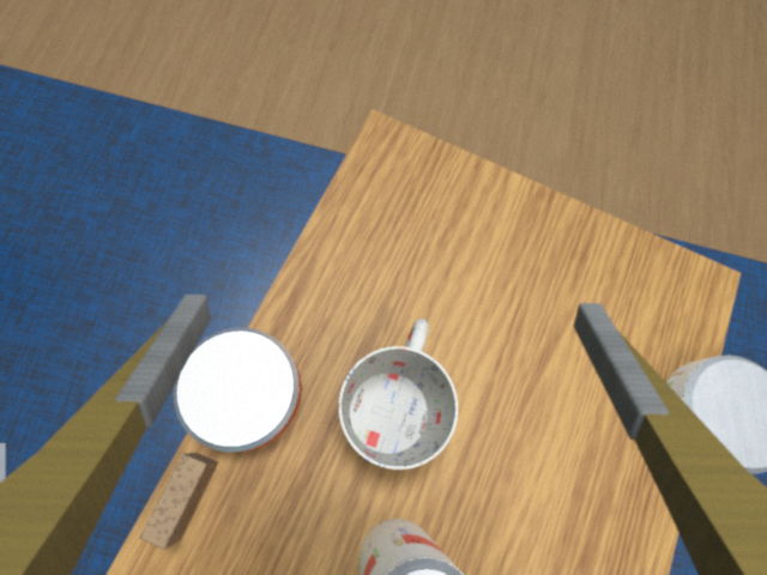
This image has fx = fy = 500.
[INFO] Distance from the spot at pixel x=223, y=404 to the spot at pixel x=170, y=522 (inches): 3.0
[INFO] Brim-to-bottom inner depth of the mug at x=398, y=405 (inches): 2.8
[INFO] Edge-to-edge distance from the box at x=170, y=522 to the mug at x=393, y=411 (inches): 3.6
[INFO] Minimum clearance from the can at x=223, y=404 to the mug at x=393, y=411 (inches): 1.3
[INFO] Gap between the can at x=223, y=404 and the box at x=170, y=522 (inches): 0.4
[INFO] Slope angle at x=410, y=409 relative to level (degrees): 0
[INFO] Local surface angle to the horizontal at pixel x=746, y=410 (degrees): 0
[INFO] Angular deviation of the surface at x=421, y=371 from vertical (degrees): 6
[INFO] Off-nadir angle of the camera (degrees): 18
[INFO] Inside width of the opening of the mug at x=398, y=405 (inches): 2.8
